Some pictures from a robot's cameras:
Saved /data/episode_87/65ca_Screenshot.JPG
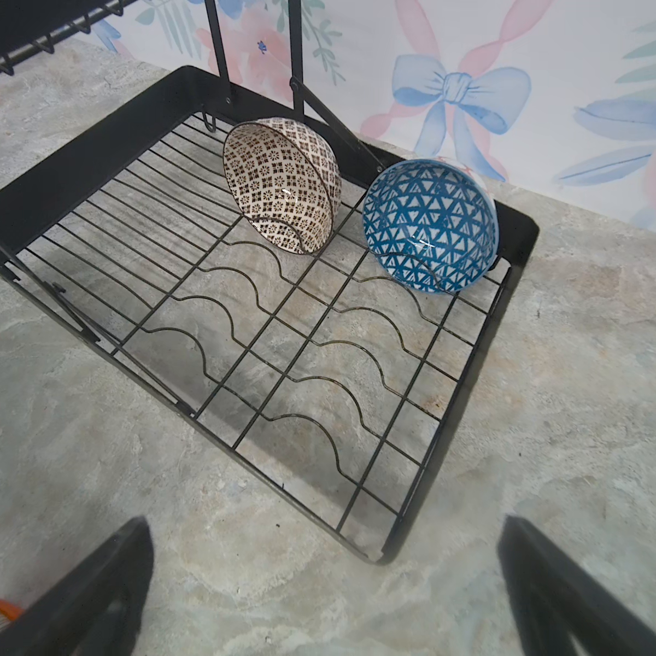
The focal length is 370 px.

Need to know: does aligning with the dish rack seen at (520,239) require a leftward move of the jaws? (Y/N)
N

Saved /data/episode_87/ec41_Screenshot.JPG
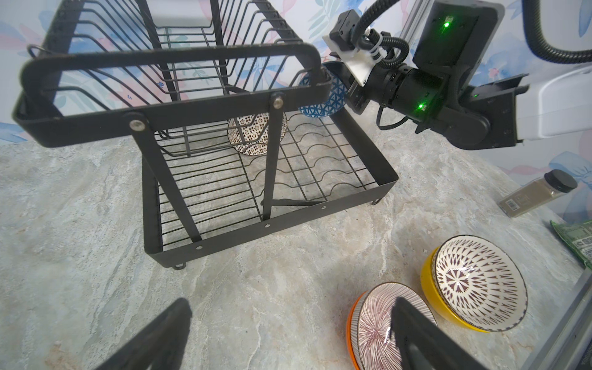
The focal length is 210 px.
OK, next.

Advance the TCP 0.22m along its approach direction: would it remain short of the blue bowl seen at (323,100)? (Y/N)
N

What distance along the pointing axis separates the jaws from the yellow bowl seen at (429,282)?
0.148m

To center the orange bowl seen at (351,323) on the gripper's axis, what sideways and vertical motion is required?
Right 0.074m / down 0.160m

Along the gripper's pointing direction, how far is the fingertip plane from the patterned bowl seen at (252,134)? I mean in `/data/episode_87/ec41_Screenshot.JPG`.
0.386m

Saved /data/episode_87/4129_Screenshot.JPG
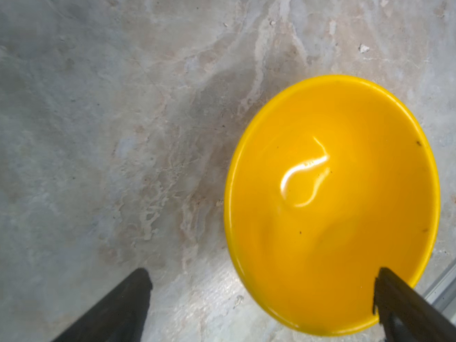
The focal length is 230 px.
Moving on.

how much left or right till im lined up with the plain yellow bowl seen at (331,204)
Right 0.044m

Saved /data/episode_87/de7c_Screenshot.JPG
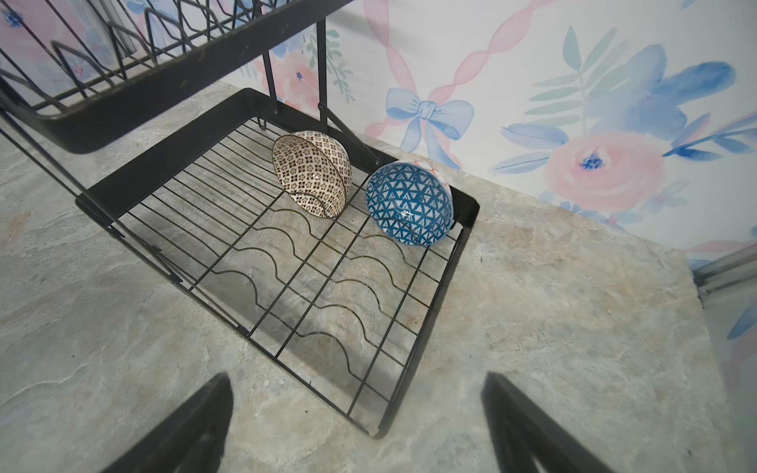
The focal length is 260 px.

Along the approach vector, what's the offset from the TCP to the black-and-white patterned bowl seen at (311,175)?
0.329m

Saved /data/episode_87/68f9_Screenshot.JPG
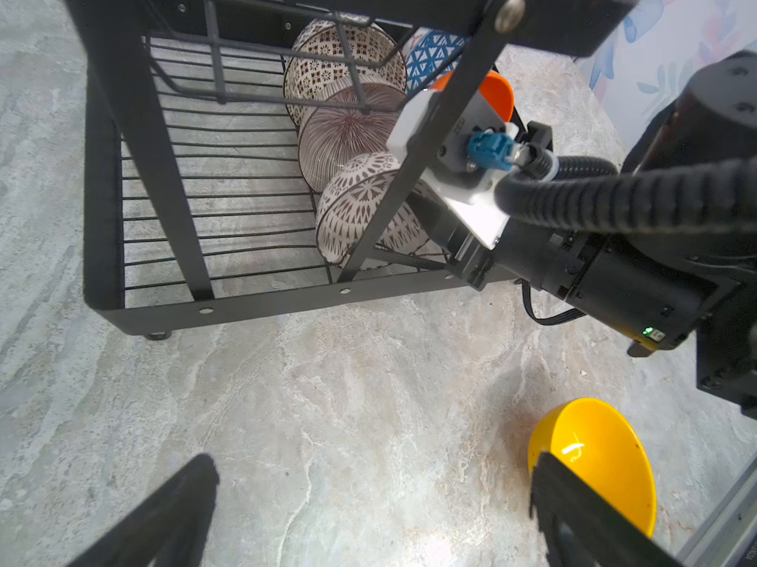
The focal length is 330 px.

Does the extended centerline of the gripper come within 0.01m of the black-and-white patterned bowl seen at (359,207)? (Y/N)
N

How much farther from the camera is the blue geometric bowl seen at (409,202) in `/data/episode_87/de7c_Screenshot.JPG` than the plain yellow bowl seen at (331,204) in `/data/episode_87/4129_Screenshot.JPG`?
0.186m

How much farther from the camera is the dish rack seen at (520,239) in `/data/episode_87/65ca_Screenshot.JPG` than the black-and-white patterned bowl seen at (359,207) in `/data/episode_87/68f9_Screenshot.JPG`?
0.085m

